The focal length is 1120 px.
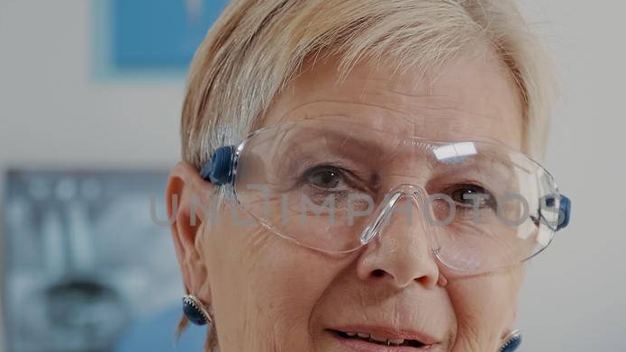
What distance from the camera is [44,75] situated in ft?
10.1

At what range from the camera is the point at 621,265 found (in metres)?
3.01

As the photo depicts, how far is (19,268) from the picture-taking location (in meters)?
2.99

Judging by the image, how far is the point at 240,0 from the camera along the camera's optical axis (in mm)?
1002

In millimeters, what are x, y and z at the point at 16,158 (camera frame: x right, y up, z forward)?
(-808, 46, 3083)

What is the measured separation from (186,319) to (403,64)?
356 millimetres

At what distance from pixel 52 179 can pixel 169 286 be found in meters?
0.42

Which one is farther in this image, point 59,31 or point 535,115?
point 59,31

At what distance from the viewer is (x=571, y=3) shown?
10.0 feet

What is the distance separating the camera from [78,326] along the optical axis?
2.98 meters

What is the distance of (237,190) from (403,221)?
152 mm

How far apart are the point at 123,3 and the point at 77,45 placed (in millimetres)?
173

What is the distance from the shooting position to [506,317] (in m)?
1.01

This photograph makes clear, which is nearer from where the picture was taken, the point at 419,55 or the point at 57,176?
the point at 419,55

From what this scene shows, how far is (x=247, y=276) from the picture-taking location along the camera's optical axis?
97 centimetres

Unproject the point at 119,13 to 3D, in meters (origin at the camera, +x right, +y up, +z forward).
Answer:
(-0.53, 0.45, 3.09)

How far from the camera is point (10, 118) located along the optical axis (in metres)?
3.08

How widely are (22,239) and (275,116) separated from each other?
7.11ft

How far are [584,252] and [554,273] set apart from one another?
100 mm

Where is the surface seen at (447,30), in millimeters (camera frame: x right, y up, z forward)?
(117, 127, 974)

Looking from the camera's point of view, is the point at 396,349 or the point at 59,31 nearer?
the point at 396,349
